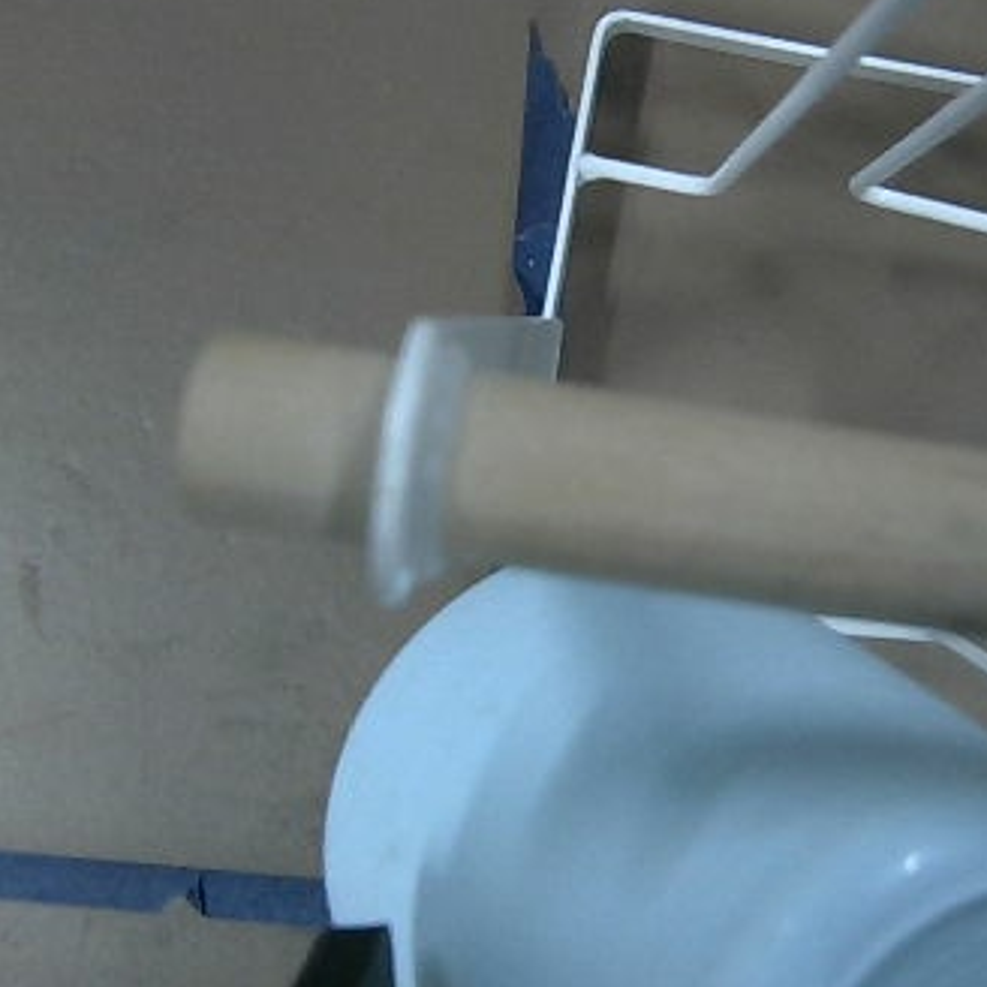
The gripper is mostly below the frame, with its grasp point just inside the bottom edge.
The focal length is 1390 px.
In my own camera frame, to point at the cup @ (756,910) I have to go up.
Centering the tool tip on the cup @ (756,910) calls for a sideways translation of 5 millimetres left.
